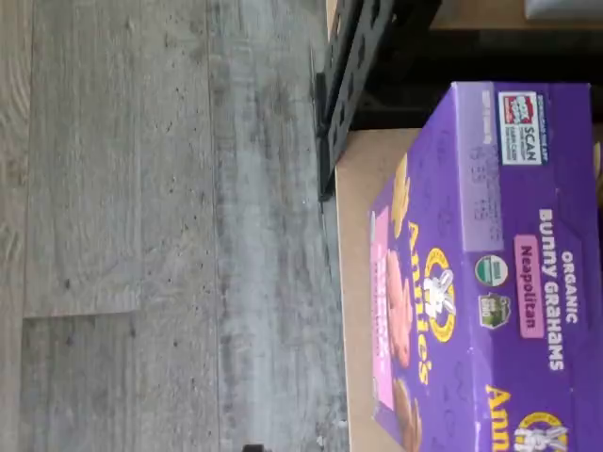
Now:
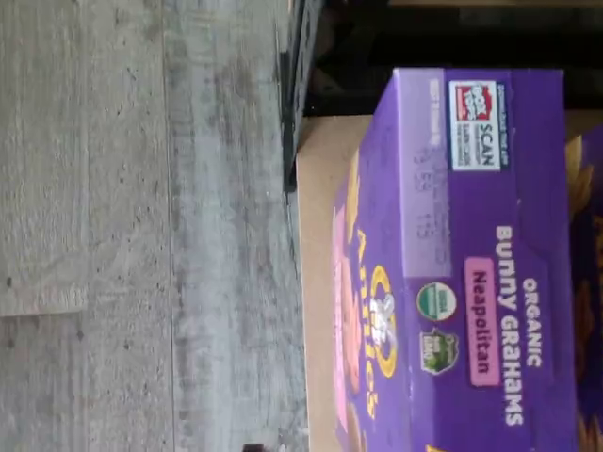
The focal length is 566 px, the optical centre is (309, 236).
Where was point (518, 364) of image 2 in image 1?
[559, 321]
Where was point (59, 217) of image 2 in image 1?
[114, 224]
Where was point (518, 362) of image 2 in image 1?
[559, 318]
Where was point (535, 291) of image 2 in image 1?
[571, 262]
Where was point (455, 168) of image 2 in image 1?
[505, 162]
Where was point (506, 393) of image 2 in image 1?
[549, 344]
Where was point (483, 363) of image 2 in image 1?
[531, 319]
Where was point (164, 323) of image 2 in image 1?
[210, 322]
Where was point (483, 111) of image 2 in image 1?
[527, 116]
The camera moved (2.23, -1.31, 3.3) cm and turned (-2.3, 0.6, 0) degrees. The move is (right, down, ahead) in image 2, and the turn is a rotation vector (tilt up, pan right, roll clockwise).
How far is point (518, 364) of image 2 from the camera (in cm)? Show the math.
Match in image 1: (559, 321)
Lens distortion: small
Without the rotation = (559, 321) rotated by (2.3, -0.6, 0) degrees = (551, 298)
Shift in y = 298 − 364 = -66 px
Pixels from centre = 298 − 236 = 62 px
Depth = (focal length × move down − pixels from centre × move ahead) / shift = (566 × (-1.31) − 62 × 3.3) / (-66) = (-741.46 − 204.6) / (-66) = -946.06 / (-66) = 14.3 cm
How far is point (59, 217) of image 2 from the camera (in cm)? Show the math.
Match in image 1: (114, 224)
Lens distortion: small
Without the rotation = (114, 224) rotated by (2.3, -0.6, 0) degrees = (107, 201)
Shift in x = 107 − 59 = 48 px
Pixels from centre = 107 − 309 = -202 px
Depth = (focal length × move right − pixels from centre × move ahead) / shift = (566 × 2.23 − (-202) × 3.3) / 48 = (1262.18 − (-666.6)) / 48 = 1928.78 / 48 = 40.2 cm
